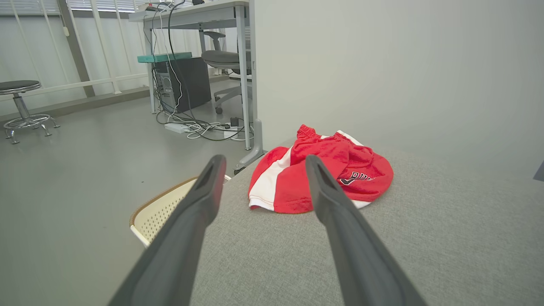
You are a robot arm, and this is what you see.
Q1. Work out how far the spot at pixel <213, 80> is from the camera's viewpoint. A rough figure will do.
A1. approx. 316 centimeters

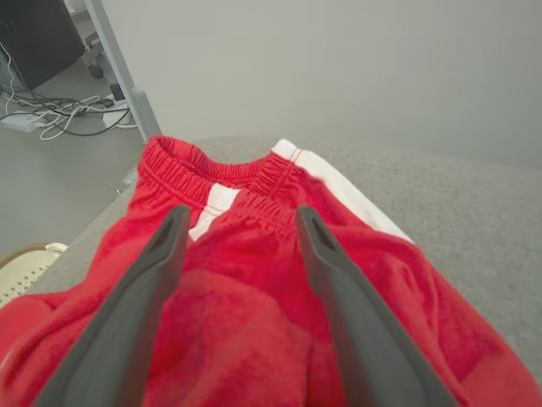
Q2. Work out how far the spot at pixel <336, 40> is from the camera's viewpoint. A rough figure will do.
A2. approx. 42 centimeters

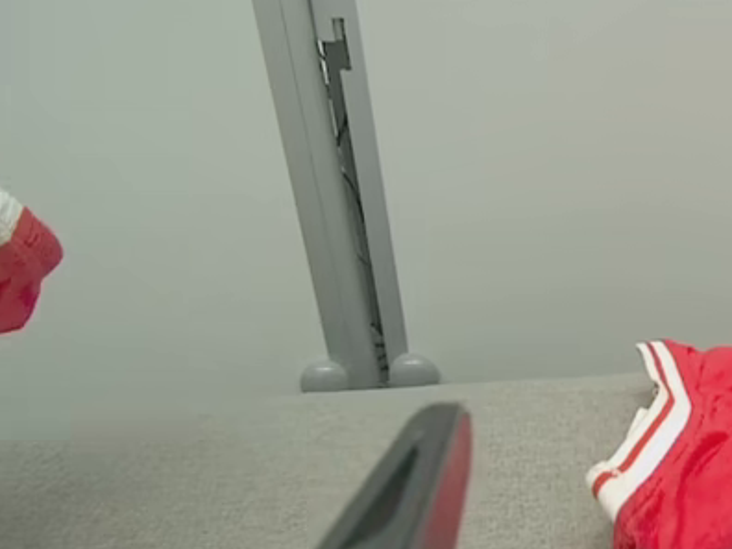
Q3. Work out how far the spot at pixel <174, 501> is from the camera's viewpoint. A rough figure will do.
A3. approx. 38 centimeters

